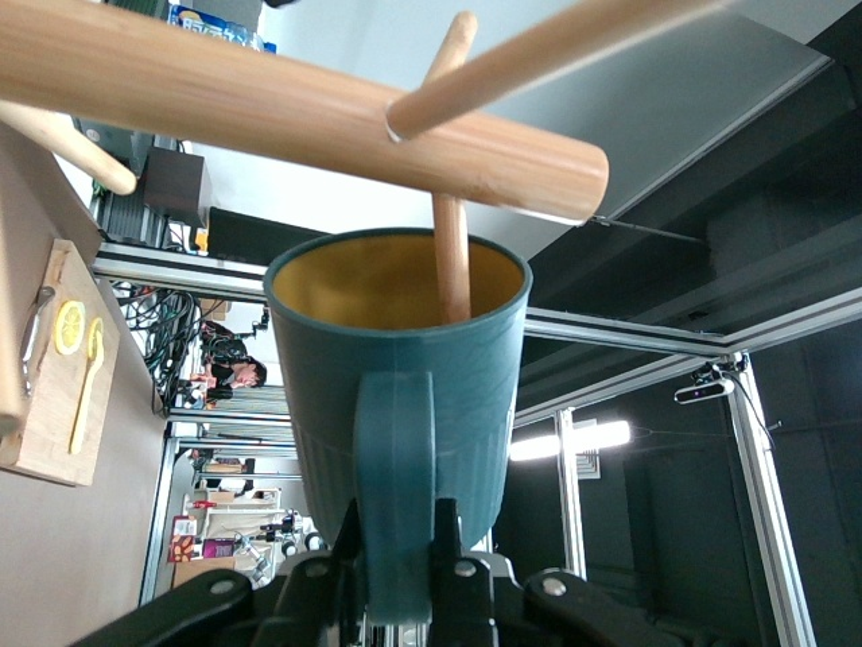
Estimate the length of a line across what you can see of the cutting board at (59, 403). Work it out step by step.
Actual span ≈ 24.2 cm
Edges: (42, 478), (90, 277)
Apparent span = √((90 − 42)² + (478 − 277)²) = 207 px
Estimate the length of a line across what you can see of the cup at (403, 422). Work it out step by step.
Actual span ≈ 6.1 cm
Edges: (298, 444), (513, 401)
Apparent span = √((513 − 298)² + (444 − 401)²) = 219 px
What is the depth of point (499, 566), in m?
0.130
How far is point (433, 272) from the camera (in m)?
0.177
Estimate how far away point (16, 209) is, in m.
0.459
